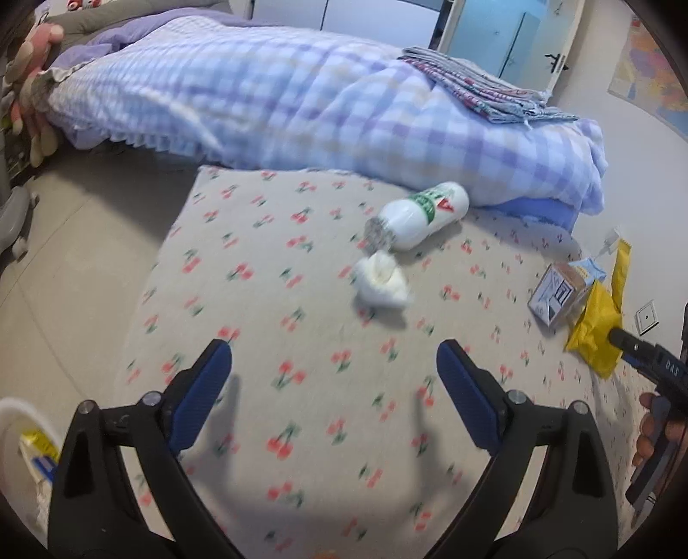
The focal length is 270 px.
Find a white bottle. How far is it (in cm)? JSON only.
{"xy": [402, 224], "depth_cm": 17.4}
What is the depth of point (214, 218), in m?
0.196
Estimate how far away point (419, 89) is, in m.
0.233
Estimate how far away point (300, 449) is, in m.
0.109
